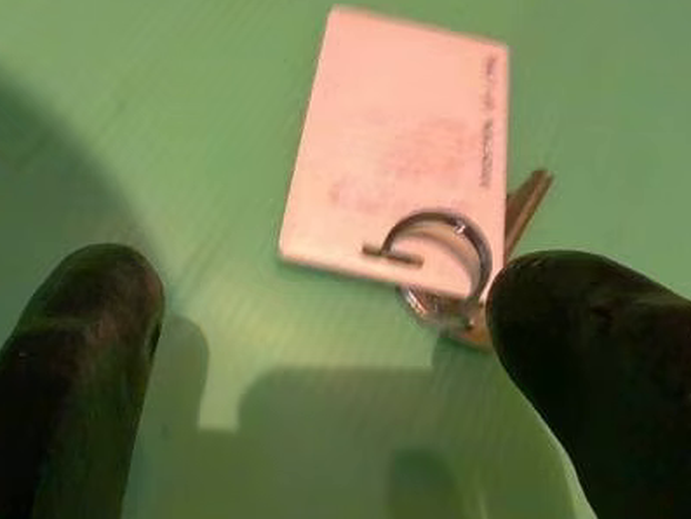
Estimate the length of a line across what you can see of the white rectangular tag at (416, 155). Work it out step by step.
Actual span ≈ 4.9 cm
Opposite edges: (303, 131), (506, 175)
Span in pixels = √((506 − 303)² + (175 − 131)²) = 208 px
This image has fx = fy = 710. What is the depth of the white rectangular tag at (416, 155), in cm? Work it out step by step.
Distance from the camera = focal length × actual span ÷ span in pixels = 710 × 4.9 ÷ 208 = 16.7 cm
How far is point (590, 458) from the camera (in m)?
0.085
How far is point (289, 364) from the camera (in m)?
0.140
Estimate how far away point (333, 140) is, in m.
0.166
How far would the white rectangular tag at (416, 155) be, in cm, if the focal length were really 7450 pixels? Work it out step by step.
Distance from the camera = focal length × actual span ÷ span in pixels = 7450 × 4.9 ÷ 208 = 175.5 cm
